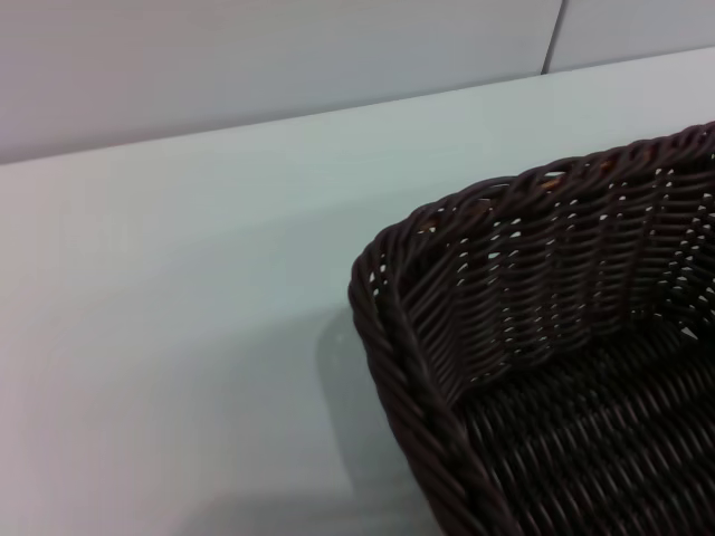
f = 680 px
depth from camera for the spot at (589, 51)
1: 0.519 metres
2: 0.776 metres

1

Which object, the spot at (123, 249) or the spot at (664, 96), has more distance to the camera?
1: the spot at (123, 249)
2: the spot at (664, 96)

2

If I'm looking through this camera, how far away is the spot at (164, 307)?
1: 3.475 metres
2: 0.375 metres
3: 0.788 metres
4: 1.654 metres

2

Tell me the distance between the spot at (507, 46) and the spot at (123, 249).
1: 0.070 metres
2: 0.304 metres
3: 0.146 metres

2

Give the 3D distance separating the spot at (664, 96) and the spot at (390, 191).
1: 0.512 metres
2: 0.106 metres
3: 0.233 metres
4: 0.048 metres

3

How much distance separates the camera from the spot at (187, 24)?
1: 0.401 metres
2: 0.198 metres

1

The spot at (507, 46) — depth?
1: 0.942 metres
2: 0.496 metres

2

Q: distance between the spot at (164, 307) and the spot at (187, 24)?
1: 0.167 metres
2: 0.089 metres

1

